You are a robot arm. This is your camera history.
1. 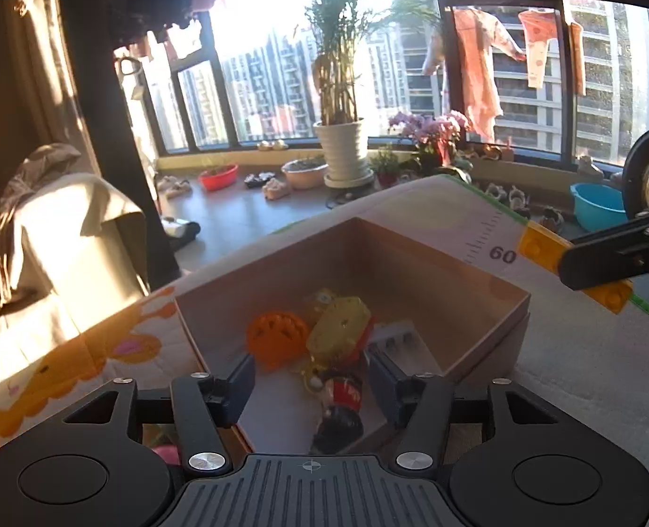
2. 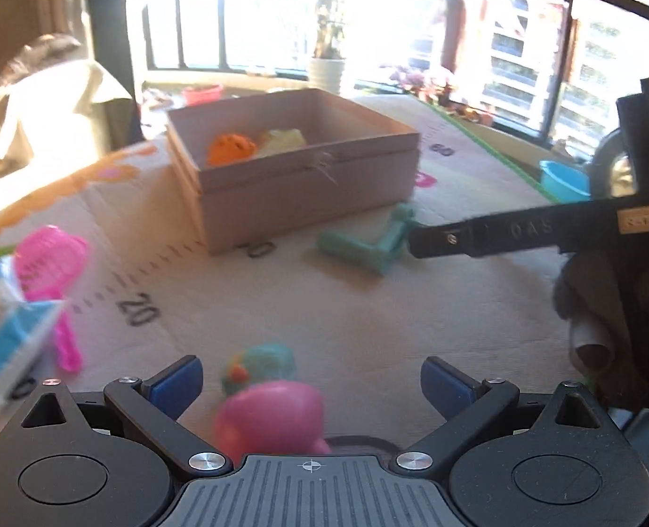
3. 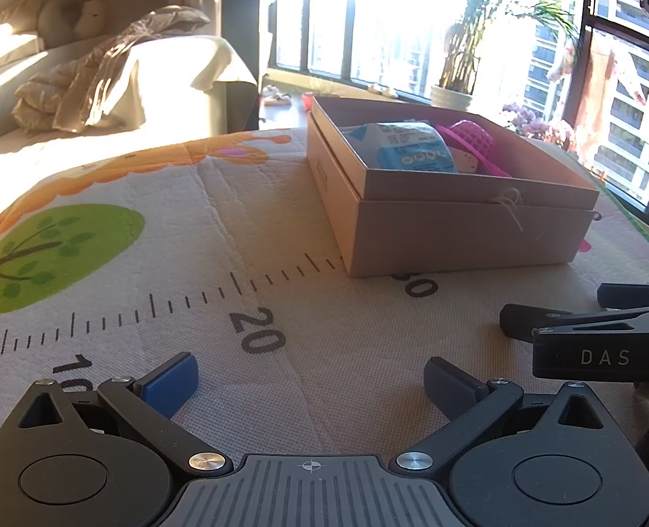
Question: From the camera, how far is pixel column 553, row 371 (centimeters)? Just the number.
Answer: 11.2

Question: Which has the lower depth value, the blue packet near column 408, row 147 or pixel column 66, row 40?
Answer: blue packet near column 408, row 147

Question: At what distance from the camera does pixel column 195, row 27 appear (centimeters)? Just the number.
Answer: 84.7

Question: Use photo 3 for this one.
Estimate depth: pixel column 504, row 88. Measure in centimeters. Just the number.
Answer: 182.3

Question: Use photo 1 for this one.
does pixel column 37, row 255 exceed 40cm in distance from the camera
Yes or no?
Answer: Yes

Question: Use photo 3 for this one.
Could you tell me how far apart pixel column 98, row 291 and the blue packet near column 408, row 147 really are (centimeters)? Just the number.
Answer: 24.9

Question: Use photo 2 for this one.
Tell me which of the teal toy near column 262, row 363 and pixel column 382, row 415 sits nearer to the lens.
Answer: teal toy near column 262, row 363

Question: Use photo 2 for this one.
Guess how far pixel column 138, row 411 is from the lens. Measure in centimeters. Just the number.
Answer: 7.2

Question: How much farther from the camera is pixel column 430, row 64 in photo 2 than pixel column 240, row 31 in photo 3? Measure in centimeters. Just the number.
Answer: 74.6

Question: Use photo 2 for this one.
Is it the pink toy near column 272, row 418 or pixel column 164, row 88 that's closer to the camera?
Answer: pink toy near column 272, row 418

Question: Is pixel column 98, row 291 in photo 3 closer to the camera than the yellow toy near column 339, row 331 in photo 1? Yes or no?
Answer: Yes

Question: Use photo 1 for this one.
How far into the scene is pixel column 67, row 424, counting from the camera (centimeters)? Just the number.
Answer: 5.9

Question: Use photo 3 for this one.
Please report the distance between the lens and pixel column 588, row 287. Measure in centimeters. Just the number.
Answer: 22.2

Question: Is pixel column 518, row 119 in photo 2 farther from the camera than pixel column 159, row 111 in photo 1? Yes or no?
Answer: No

